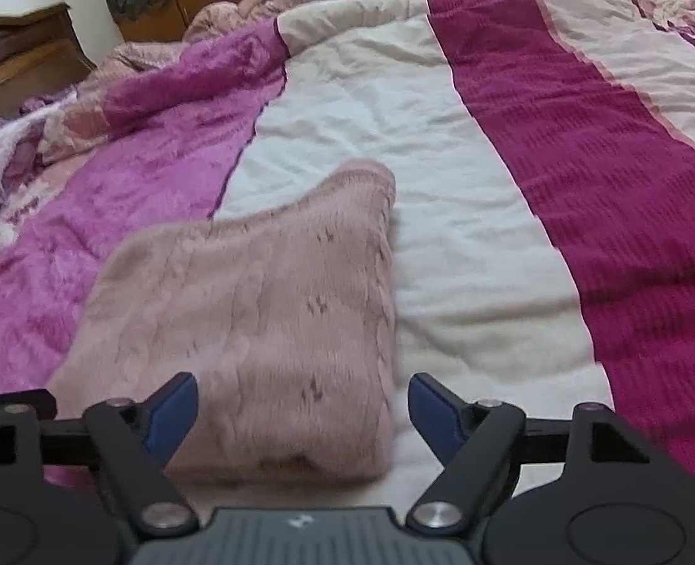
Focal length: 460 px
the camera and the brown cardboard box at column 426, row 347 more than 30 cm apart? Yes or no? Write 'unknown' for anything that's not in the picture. unknown
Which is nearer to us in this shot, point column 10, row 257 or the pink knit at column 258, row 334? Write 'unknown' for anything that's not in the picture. The pink knit at column 258, row 334 is closer.
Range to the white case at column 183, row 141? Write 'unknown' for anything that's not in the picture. unknown
